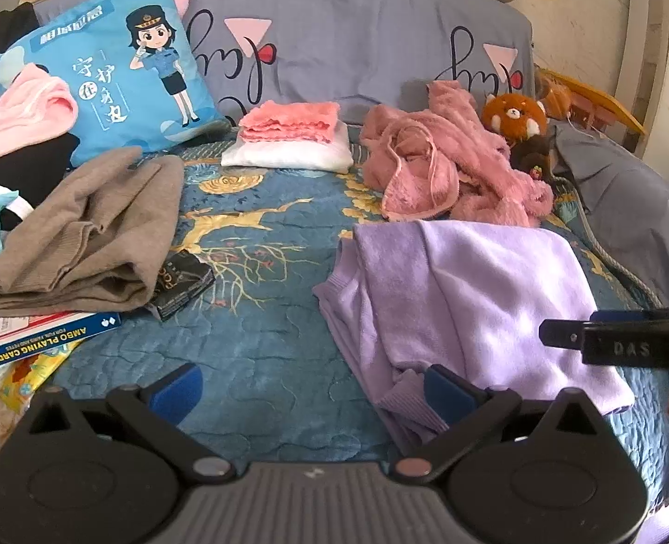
Given the blue quilted bed cover located at (x=252, y=266) and the point at (x=177, y=533), the farther one from the lens is the blue quilted bed cover located at (x=252, y=266).
Given the point at (x=297, y=447) and the red panda toy located at (x=515, y=116), the farther one from the lens is the red panda toy located at (x=515, y=116).
From the camera's viewpoint, the farther of the point at (x=113, y=252) and the white garment located at (x=288, y=157) is the white garment located at (x=288, y=157).
The real-world distance between the blue quilted bed cover located at (x=252, y=266) and the grey pillow located at (x=363, y=39) is approximately 598 mm.
The distance between the lens and the folded brown sweater located at (x=76, y=238) is 270 mm.
The estimated depth of the blue cartoon cushion located at (x=117, y=66) from the camera is 442 mm.
The depth of the grey pillow located at (x=363, y=39) is 627 mm.
Measured from the camera, the point at (x=293, y=38) is 618 mm away.
